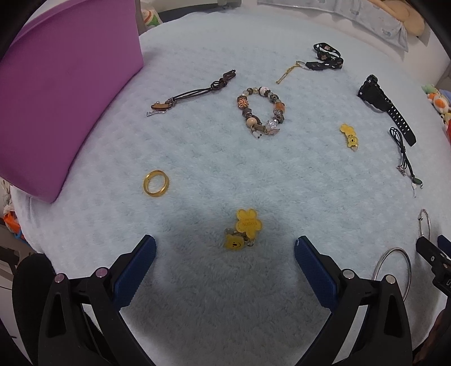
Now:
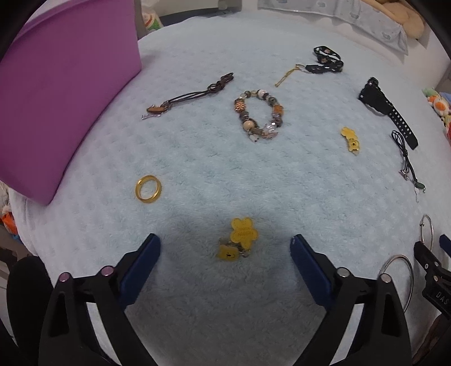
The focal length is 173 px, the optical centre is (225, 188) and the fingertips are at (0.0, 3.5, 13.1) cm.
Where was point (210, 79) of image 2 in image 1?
[213, 76]
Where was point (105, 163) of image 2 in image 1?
[112, 160]
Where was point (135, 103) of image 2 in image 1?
[139, 100]
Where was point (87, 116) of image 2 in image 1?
[91, 114]
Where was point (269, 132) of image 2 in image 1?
[272, 129]
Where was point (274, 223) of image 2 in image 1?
[277, 214]
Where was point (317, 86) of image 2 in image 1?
[317, 83]
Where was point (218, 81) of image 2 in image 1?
[221, 78]
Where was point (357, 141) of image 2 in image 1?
[356, 138]
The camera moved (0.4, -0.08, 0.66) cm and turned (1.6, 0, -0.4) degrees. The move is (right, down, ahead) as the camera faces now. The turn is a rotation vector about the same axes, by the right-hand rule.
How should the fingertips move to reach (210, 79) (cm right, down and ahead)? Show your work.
Match in image 1: (213, 76)
Lens distortion: too large to triangulate
Depth ~ 19.7 cm
Right of the camera ~ -1.9 cm
Down from the camera ~ -14.5 cm
Offset = (right, down, depth) - fingertips = (-1.9, -14.5, 19.7) - (0.0, 3.5, 13.1) = (-1.9, -18.0, 6.6) cm
Would closing now pinch that exact spot? no
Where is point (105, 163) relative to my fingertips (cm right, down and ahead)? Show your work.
Match in image 1: (112, 160)
Lens distortion: too large to triangulate
Depth ~ 14.0 cm
Right of the camera ~ -11.8 cm
Down from the camera ~ -2.4 cm
Offset = (right, down, depth) - fingertips = (-11.8, -2.4, 14.0) - (0.0, 3.5, 13.1) = (-11.8, -5.9, 0.9) cm
Would closing now pinch that exact spot? no
